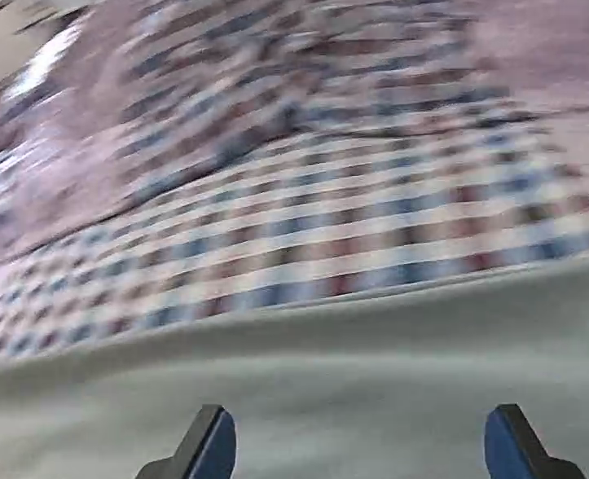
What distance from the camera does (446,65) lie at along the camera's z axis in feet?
1.940

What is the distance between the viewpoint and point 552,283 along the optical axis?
0.250 m

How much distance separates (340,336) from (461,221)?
15.7 centimetres

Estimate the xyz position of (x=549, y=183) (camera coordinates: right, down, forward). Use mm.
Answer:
(207, -49, 374)

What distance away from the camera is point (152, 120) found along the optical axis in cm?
72.3

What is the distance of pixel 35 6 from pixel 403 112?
3.448 feet

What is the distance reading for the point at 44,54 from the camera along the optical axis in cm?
99.9

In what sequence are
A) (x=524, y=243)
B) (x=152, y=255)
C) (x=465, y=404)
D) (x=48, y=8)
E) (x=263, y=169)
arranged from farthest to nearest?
(x=48, y=8), (x=263, y=169), (x=152, y=255), (x=524, y=243), (x=465, y=404)

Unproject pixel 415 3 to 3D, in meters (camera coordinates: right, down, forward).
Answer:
(0.173, -0.363, 0.690)

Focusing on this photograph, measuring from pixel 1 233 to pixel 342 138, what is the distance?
1.849 feet

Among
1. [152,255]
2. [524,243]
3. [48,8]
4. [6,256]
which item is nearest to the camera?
[524,243]

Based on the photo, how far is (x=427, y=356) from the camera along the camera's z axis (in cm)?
24.5

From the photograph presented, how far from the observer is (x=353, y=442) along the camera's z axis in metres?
0.217

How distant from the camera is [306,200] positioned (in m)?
0.480

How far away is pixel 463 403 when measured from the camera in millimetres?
214

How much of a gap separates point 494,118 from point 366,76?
190 millimetres

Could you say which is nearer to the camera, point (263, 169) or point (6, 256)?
point (263, 169)

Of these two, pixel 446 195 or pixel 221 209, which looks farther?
pixel 221 209

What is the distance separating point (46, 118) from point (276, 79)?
460 mm

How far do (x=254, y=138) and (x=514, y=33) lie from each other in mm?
371

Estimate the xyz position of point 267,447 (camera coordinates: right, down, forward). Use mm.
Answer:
(-15, 101, 230)

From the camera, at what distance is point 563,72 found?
0.528 m

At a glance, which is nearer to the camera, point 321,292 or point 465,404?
point 465,404
